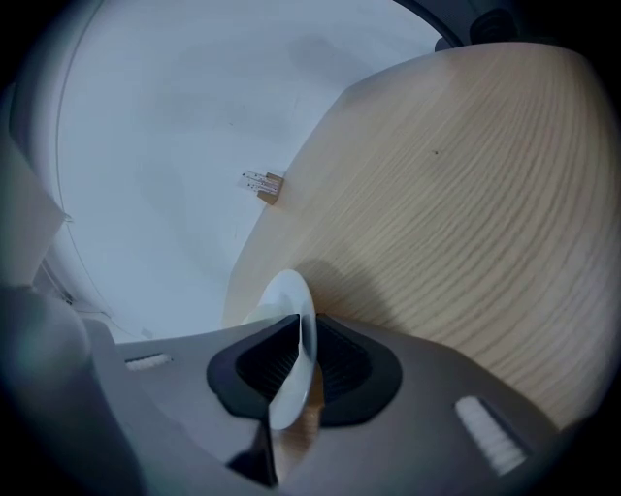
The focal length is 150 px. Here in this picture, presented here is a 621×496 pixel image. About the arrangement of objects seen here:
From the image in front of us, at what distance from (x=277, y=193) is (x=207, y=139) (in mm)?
325

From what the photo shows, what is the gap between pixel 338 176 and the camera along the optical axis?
0.178 metres

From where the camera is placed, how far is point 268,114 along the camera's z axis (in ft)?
1.242

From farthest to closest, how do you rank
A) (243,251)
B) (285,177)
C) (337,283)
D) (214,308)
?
(214,308) > (243,251) > (285,177) > (337,283)

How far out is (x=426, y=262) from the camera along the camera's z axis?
0.066 m

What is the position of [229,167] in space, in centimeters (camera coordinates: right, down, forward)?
(-28.7, -28.0, 45.4)

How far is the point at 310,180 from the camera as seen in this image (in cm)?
26.0

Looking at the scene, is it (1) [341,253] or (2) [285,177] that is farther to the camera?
(2) [285,177]

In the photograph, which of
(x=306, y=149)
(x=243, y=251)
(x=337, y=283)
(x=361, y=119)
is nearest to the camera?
(x=337, y=283)

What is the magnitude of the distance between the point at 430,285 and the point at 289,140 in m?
0.558

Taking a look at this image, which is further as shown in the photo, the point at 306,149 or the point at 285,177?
the point at 285,177

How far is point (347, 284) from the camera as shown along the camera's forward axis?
0.108 metres

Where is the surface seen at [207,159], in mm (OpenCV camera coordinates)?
(-363, -304, 416)

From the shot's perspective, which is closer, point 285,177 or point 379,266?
point 379,266

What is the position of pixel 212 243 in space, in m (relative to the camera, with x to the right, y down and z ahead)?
(-0.461, -0.006, 0.622)

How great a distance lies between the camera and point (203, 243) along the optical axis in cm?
61.1

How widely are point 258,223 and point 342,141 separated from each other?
425 mm

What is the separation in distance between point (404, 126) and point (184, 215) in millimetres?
744

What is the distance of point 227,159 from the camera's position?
436mm

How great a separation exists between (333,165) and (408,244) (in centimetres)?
17.3

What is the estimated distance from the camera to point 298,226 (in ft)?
0.739

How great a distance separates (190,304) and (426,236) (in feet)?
4.286

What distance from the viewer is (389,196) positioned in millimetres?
100
